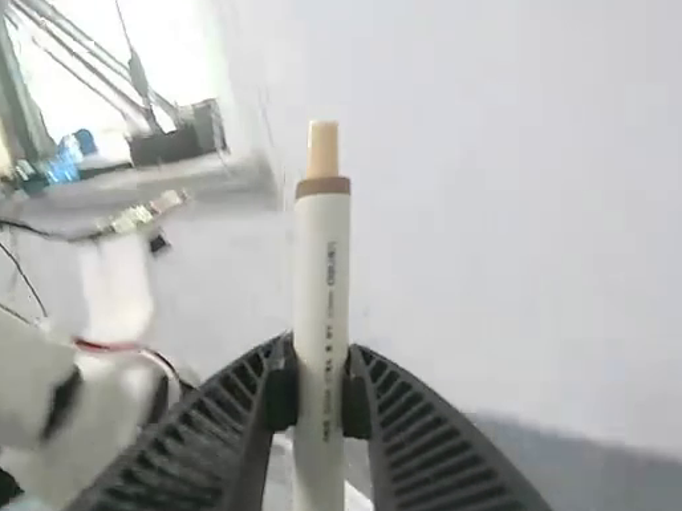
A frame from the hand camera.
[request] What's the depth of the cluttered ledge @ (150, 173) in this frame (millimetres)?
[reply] It's 817 mm away.
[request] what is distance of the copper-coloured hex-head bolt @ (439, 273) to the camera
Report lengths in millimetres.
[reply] No copper-coloured hex-head bolt in view, so I can't say.
